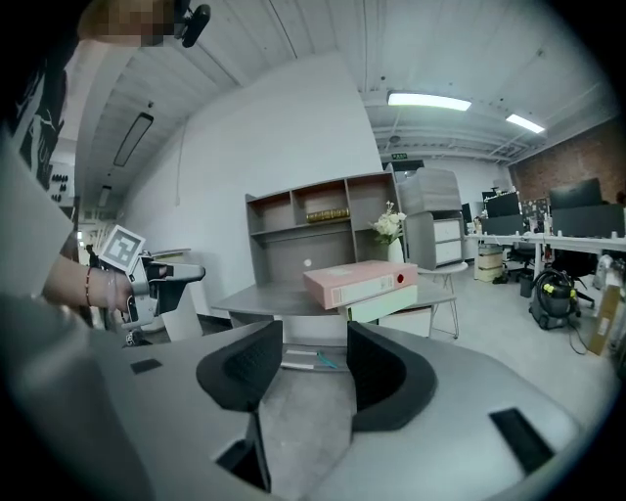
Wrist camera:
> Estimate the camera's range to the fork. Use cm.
I can't see the fork here.
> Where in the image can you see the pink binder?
(361, 282)
